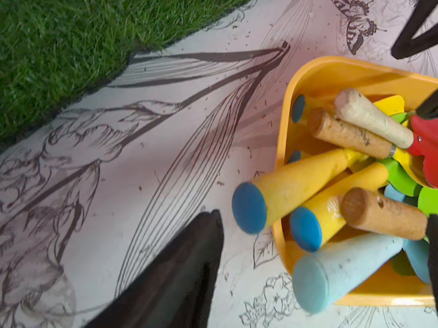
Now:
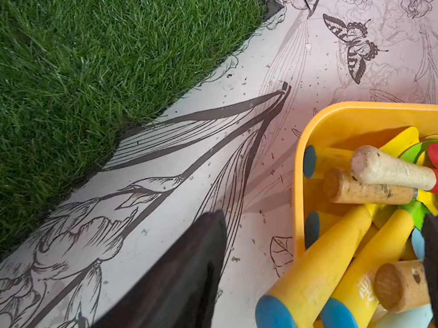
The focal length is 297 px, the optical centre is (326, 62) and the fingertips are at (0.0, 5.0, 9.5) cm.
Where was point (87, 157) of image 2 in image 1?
[100, 69]
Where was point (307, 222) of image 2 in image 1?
[289, 153]
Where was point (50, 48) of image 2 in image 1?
out of view
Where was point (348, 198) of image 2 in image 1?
[328, 135]
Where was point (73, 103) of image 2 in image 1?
[93, 19]
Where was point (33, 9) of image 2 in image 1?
out of view
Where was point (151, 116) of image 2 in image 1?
[160, 44]
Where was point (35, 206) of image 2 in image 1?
[50, 100]
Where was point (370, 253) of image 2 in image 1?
[342, 185]
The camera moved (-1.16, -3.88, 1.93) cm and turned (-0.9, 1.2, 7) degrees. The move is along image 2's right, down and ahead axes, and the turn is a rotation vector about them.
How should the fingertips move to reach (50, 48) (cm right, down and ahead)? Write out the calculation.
Match in image 1: out of view, so can't triangulate
Depth by eye ≈ 21.6 cm
Right of the camera = (x − centre x) × depth / focal length = (50 − 326) × 21.6 / 297 = -20.1 cm
Down from the camera = (y − centre y) × depth / focal length = (48 − 62) × 21.6 / 297 = -1.0 cm
From the fingertips = (right, down, depth) − fingertips = (-20.1, -1.0, 21.6) − (0.0, 5.0, 9.5) = (-20.1, -6.0, 12.1) cm
Between the fingers? no
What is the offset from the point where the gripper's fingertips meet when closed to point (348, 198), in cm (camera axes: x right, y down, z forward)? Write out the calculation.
Match in image 1: (328, 135)
Lens distortion: small
Corrected for the turn = (328, 135) rotated by (0.9, -1.2, -7) degrees = (330, 130)
Disparity in y = 130 − 198 = -68 px
Pixels from centre = 130 − 62 = 68 px
Depth = (focal length × move down − pixels from centre × move ahead) / disparity = (297 × (-3.88) − 68 × 1.93) / (-68) = (-1152.36 − 131.24) / (-68) = -1283.6 / (-68) = 18.9 cm
Right of the camera ≈ 1.4 cm
Down from the camera ≈ 8.1 cm
From the fingertips = (right, down, depth) − fingertips = (1.4, 8.1, 18.9) − (0.0, 5.0, 9.5) = (1.4, 3.1, 9.4) cm
Between the fingers? no
